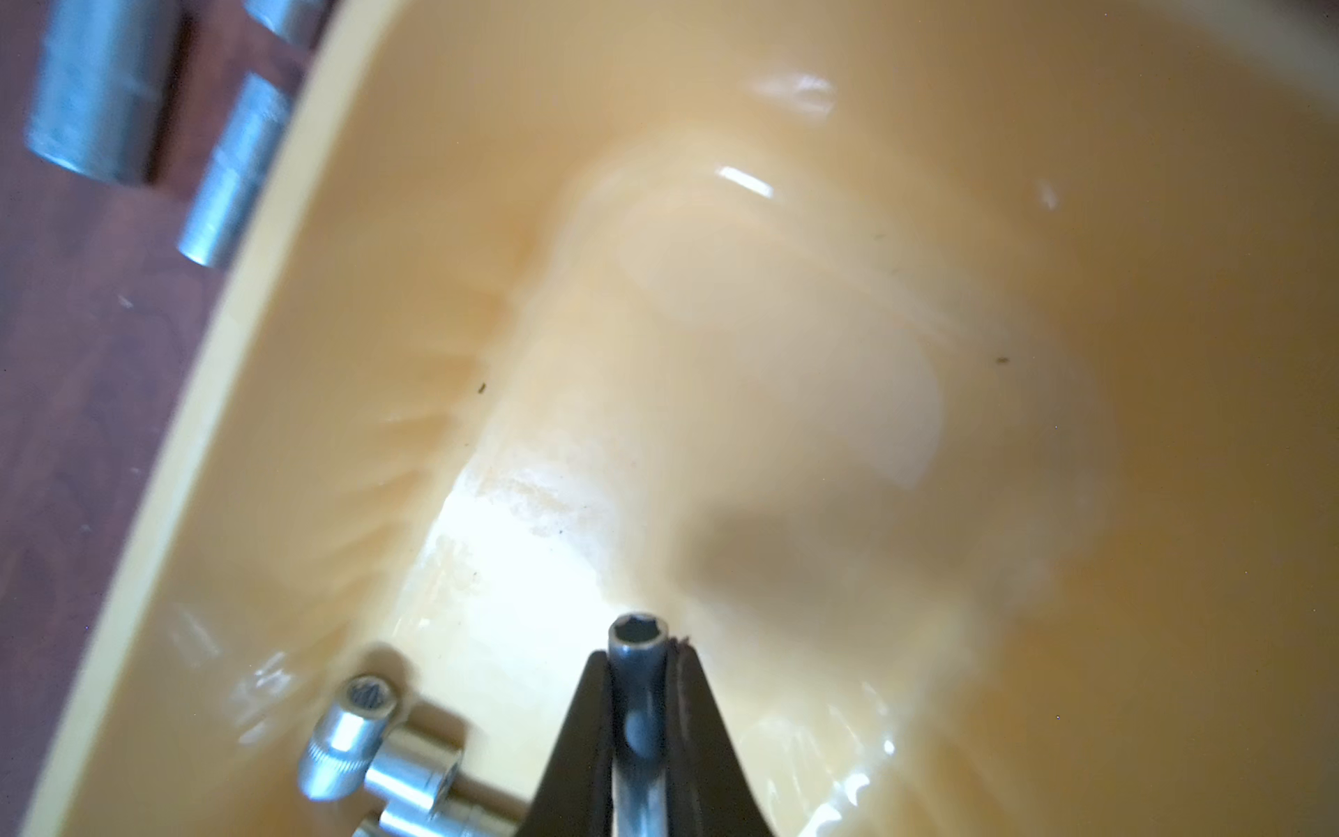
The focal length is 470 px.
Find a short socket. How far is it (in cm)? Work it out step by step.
Location: (341, 748)
Edges: (316, 724), (375, 752)
Span in pixels = sqrt((375 - 316)^2 + (752 - 724)^2) = 65 px
Physical span: about 1.7 cm
Distance from the camera = focal length * physical span / span in pixels = 470 * 1.7 / 65 = 12.3 cm
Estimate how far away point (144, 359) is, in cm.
12.8
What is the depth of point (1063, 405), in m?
0.111
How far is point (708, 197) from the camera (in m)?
0.109
